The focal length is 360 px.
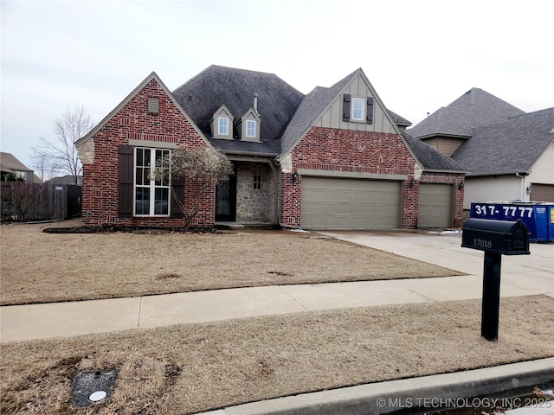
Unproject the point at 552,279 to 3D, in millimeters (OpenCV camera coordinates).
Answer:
(5464, 1432, 7188)

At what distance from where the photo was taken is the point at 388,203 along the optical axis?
16375 mm

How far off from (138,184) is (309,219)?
269 inches

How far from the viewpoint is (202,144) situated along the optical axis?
13.1 m

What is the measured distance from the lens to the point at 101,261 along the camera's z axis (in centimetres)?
712

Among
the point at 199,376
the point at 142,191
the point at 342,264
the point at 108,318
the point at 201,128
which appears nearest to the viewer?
the point at 199,376

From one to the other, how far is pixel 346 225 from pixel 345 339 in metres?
12.1

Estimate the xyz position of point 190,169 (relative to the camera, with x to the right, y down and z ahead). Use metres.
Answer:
(-2.86, -1.24, 11.93)

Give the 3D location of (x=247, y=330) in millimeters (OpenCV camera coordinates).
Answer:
(-324, 1339, 3938)

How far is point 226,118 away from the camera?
1552 centimetres

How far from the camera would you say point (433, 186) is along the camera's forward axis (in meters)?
17.5

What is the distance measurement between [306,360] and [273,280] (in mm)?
2985

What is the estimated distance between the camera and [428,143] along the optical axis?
952 inches

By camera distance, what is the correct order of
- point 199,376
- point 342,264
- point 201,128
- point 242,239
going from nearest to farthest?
point 199,376 < point 342,264 < point 242,239 < point 201,128

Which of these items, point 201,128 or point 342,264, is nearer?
point 342,264

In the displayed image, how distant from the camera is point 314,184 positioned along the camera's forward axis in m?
15.2

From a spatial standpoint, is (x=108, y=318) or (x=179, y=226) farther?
(x=179, y=226)

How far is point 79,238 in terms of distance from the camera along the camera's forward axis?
31.5 feet

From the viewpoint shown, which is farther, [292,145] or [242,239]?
[292,145]

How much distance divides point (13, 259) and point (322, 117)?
11.6m

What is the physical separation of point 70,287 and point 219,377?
3627 mm

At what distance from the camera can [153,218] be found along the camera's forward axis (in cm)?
1257

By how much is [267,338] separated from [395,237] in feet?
34.1
